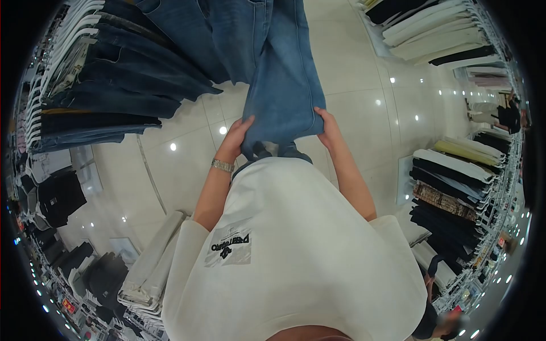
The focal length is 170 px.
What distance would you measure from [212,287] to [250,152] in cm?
39.2

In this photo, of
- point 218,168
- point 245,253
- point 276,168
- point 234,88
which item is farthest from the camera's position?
point 234,88

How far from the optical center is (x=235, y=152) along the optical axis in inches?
19.23

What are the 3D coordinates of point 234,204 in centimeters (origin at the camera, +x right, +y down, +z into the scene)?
(-7.8, 7.6, 34.9)

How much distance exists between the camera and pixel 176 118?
51.68 inches

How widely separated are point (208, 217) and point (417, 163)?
1.90m

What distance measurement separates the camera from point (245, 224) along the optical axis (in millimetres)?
263

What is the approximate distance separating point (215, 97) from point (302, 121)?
1.14 meters

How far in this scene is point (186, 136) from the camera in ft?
4.60

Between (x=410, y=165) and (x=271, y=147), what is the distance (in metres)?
1.44

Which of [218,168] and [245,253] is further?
[218,168]

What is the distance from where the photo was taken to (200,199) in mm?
426

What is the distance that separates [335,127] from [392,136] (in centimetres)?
150.2

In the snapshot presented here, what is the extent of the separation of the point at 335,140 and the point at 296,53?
0.30 metres

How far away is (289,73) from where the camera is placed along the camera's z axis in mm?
488

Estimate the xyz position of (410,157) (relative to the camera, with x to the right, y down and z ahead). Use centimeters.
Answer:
(136.3, -10.0, 131.6)

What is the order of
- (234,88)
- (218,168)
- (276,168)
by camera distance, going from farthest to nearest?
1. (234,88)
2. (218,168)
3. (276,168)

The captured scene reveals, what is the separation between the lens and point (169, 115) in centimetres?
108.7

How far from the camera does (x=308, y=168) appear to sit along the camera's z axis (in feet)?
1.34

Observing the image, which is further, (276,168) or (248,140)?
(248,140)

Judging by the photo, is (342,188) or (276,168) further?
(342,188)

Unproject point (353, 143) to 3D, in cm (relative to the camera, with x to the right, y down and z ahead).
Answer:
(76.6, -22.6, 150.1)

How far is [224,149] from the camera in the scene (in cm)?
46.8
